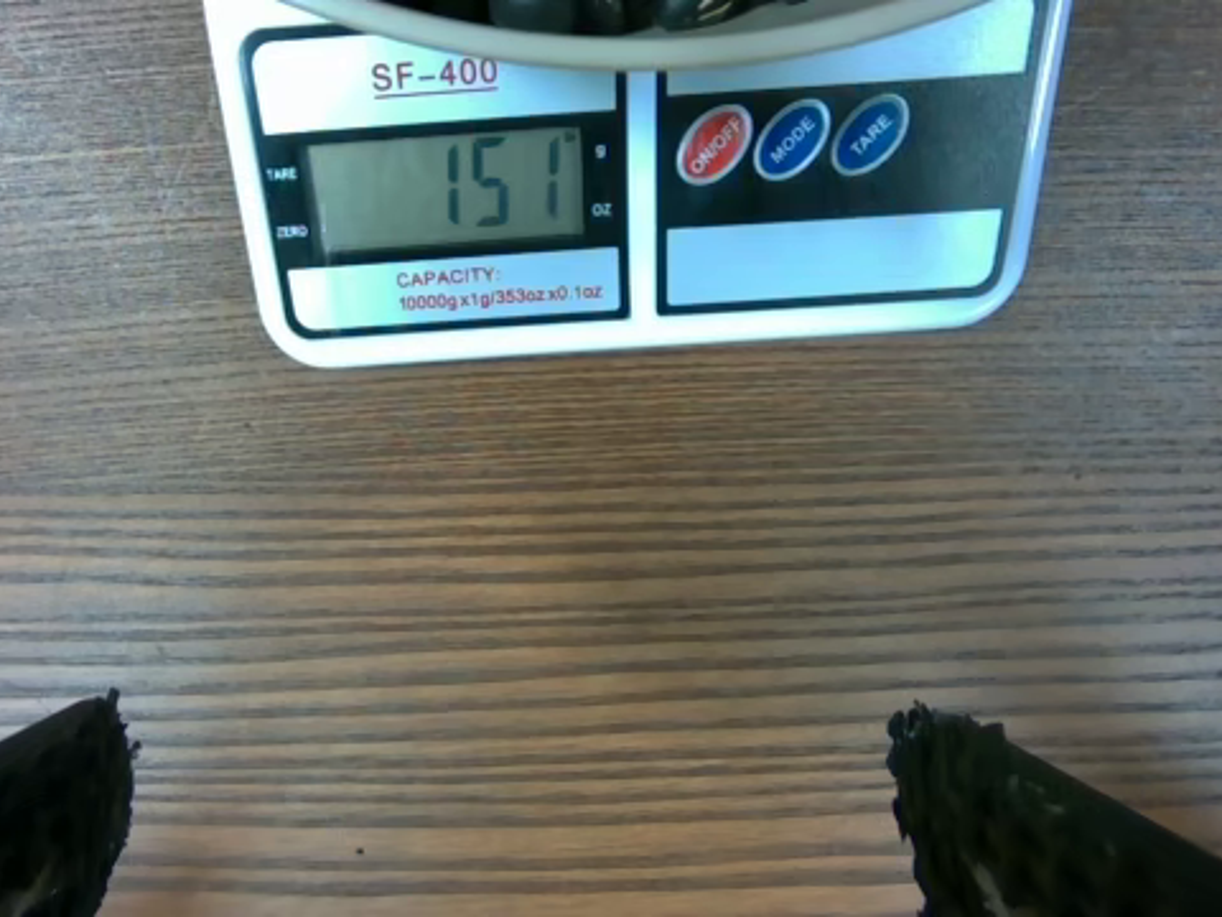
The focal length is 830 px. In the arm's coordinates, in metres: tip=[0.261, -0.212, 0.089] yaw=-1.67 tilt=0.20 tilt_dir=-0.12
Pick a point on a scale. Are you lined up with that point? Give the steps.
Scale: at (505, 207)
Going straight down, the gripper lands at: (526, 495)
Gap right in the image ≈ -0.004 m
Gap up in the image ≈ 0.063 m
Image right, in the arm's axes = (cos(yaw), sin(yaw)) = (cos(-1.67), sin(-1.67)) = (-0.099, -0.995)
Image up, in the arm's axes = (-sin(yaw), cos(yaw)) = (0.995, -0.099)
Move = gap right × image right + gap up × image up = -0.004 × (-0.099, -0.995) + 0.063 × (0.995, -0.099) = (0.063, -0.002) m
Goal = tip + move = (0.261, -0.212) + (0.063, -0.002) = (0.324, -0.214) m
Length of the move = √(0.063² + (-0.002)²) = 0.063 m
Lined up (within 0.02 m)? 0.063 ≥ 0.02, so no
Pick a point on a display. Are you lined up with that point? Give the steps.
Display: at (413, 192)
Going straight down, the gripper lands at: (526, 495)
Gap right in the image ≈ -0.022 m
Gap up in the image ≈ 0.065 m
Image right, in the arm's axes = (cos(yaw), sin(yaw)) = (cos(-1.67), sin(-1.67)) = (-0.099, -0.995)
Image up, in the arm's axes = (-sin(yaw), cos(yaw)) = (0.995, -0.099)
Move = gap right × image right + gap up × image up = -0.022 × (-0.099, -0.995) + 0.065 × (0.995, -0.099) = (0.067, 0.015) m
Goal = tip + move = (0.261, -0.212) + (0.067, 0.015) = (0.328, -0.197) m
Length of the move = √(0.067² + 0.015²) = 0.069 m
Lined up (within 0.02 m)? 0.069 ≥ 0.02, so no
